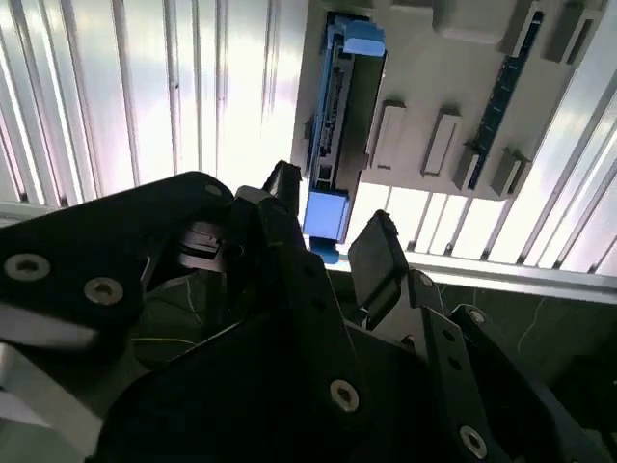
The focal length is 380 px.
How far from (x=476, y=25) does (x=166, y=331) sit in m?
1.681

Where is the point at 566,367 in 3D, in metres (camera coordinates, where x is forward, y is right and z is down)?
(1.660, 1.140, 0.612)

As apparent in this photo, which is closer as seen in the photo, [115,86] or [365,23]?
[365,23]

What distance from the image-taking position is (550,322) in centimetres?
154.0

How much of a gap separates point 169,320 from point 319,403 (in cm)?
165.9

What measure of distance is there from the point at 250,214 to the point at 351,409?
6.7 cm

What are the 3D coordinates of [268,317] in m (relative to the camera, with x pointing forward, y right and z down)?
(0.084, -0.008, 0.020)

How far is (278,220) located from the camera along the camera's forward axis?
0.112m

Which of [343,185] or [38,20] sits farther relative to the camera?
[38,20]

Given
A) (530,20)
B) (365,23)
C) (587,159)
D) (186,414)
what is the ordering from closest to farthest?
(186,414) → (365,23) → (530,20) → (587,159)

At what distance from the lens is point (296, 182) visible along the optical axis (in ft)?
0.461

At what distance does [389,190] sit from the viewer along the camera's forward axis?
36.4 cm

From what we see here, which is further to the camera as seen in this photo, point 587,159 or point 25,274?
point 587,159

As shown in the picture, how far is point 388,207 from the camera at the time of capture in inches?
14.72

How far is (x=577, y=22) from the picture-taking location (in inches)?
10.17

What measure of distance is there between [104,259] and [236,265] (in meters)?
0.042

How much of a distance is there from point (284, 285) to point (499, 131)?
12.00 inches

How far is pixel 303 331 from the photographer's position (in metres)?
0.075

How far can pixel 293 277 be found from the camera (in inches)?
3.46

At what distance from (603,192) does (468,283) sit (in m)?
0.152

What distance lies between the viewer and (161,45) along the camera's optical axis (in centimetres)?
30.3

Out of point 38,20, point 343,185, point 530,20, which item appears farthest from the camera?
point 38,20

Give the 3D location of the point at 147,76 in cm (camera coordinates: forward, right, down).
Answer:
(31.6, -13.3, -12.7)
